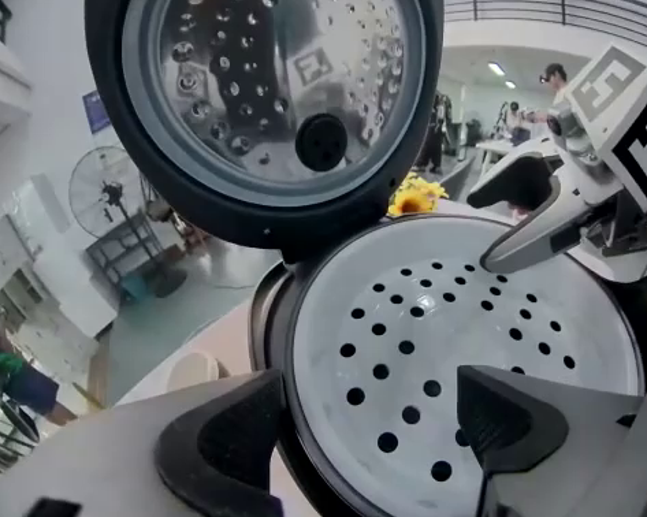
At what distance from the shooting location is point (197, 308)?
1609 millimetres

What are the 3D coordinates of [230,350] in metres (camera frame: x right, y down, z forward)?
(-0.169, 0.159, 0.344)

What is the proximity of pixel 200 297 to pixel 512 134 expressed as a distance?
3.405 meters

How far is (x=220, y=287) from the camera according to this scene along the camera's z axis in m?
1.765

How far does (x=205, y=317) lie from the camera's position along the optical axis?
1510mm

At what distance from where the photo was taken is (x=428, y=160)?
3555 millimetres

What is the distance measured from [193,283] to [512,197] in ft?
7.473

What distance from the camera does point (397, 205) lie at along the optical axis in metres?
0.363

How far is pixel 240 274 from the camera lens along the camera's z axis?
1872mm

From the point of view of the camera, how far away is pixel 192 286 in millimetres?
1864

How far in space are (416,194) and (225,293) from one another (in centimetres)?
171.3

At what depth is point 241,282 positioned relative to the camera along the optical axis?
1.765 m

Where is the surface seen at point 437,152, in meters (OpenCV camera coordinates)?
(2.155, -2.161, 3.466)

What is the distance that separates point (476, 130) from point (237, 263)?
6.169 metres

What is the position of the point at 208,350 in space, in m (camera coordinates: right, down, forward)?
(-0.216, 0.164, 0.350)

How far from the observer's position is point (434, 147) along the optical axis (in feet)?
11.147
